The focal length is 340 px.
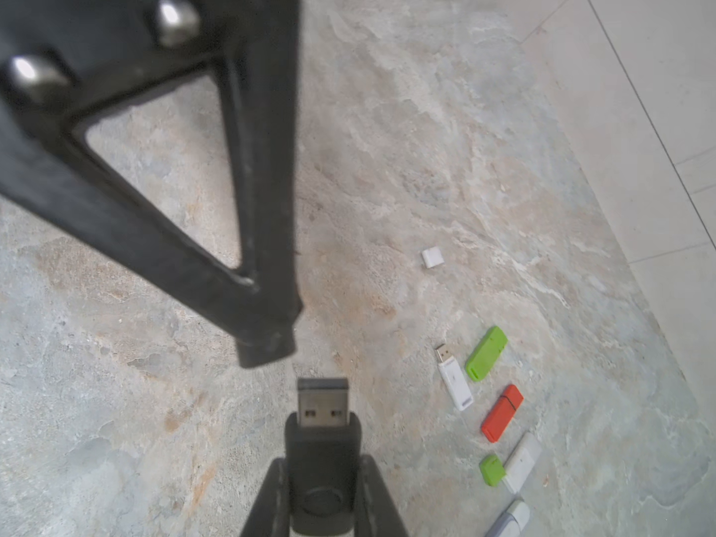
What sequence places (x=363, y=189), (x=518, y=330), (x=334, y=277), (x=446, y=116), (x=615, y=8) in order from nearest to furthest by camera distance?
(x=334, y=277)
(x=363, y=189)
(x=518, y=330)
(x=446, y=116)
(x=615, y=8)

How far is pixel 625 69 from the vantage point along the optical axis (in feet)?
1.480

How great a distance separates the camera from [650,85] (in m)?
0.440

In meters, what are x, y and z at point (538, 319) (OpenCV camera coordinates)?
(0.196, 0.053, 0.395)

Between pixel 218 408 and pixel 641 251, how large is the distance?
553mm

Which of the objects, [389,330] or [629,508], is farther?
[629,508]

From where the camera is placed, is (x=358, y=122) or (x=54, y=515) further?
(x=358, y=122)

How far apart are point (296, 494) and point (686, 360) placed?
617 millimetres

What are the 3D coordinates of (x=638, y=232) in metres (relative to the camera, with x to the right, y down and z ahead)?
(0.363, -0.042, 0.487)

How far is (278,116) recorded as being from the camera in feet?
0.207

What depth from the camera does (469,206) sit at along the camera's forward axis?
0.386 m

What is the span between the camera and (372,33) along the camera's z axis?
1.246 feet

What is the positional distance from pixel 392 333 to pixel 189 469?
7.18 inches

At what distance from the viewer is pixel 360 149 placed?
33.4cm

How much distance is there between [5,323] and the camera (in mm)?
173

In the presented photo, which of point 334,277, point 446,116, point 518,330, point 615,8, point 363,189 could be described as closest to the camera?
point 334,277

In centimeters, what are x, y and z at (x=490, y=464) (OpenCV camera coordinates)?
(11.6, 16.3, 30.9)

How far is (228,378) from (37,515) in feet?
0.390

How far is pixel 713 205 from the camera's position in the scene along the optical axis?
430 millimetres

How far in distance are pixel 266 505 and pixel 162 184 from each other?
0.766ft

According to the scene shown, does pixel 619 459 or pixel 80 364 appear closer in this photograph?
pixel 80 364

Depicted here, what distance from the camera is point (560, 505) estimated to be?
0.345 m

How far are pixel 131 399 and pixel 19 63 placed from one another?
8.23 inches
